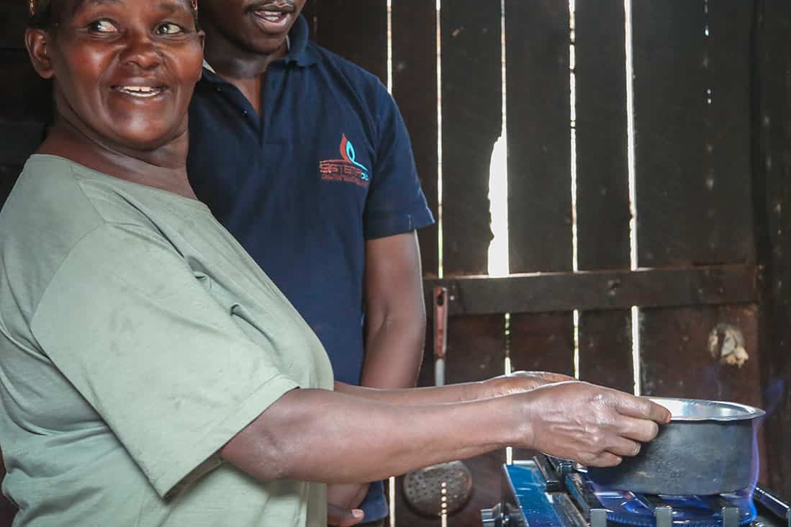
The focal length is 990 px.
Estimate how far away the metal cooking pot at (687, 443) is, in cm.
178.3
